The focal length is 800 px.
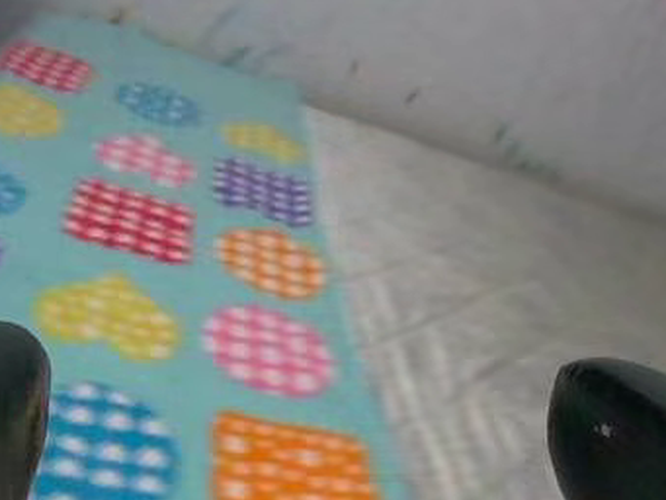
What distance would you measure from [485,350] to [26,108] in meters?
0.598

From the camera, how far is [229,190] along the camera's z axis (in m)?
0.958

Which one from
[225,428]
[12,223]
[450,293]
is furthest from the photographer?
[450,293]

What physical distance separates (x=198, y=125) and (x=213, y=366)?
1.658 feet

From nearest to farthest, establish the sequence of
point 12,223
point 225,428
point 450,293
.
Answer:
point 225,428, point 12,223, point 450,293

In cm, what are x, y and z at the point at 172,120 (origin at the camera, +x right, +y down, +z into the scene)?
(-21.4, -17.1, 106.3)

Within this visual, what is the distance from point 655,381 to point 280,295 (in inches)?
28.30

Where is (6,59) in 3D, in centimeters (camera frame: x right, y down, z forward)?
(-42.3, -24.7, 102.0)

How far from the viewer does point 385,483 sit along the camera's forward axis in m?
0.622

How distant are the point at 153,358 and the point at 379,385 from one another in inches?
8.65

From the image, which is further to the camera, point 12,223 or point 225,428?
point 12,223

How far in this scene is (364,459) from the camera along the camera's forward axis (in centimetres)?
63.5

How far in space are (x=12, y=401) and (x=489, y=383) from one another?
2.552 ft

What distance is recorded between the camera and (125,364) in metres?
0.619

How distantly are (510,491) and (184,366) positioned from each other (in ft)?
0.980

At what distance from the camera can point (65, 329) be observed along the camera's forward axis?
627 mm

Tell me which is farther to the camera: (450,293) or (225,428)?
(450,293)

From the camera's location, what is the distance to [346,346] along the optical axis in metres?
0.771

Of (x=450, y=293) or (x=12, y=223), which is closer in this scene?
(x=12, y=223)

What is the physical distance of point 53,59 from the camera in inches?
42.45

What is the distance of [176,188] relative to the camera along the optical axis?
910 mm

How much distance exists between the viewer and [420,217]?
1.137 metres

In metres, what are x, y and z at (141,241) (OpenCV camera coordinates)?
(-0.192, -0.008, 0.787)
